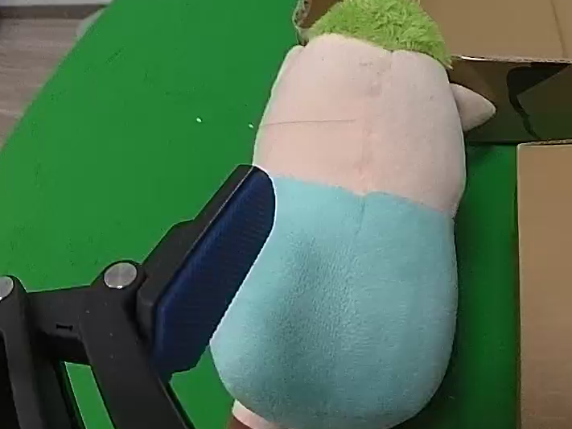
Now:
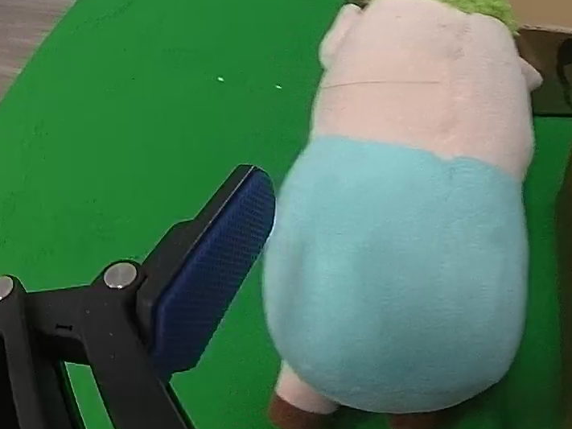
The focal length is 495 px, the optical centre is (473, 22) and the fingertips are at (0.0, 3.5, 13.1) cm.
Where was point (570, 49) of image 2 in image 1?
[519, 78]
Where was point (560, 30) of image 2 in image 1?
[504, 59]
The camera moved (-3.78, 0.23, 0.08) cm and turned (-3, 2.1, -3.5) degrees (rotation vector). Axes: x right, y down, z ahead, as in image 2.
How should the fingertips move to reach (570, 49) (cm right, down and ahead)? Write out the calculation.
Match in image 1: (519, 78)
Lens distortion: small
Corrected for the turn = (519, 78) rotated by (3, -2.1, 3.5) degrees = (498, 54)
Disparity in x = 498 - 570 = -72 px
Pixels from centre = 498 - 473 = 25 px
Depth = (focal length * move right - pixels from centre * move ahead) / disparity = (495 * (-3.78) - 25 * 0.08) / (-72) = (-1871.1 - 2) / (-72) = -1873.1 / (-72) = 26.0 cm
Right of the camera = (x - centre x) * depth / focal length = (570 - 473) * 26.0 / 495 = 5.1 cm
Down from the camera = (y - centre y) * depth / focal length = (49 - 22) * 26.0 / 495 = 1.4 cm
Offset = (right, down, depth) - fingertips = (5.1, 1.4, 26.0) - (0.0, 3.5, 13.1) = (5.1, -2.1, 12.9) cm
Between the fingers? no
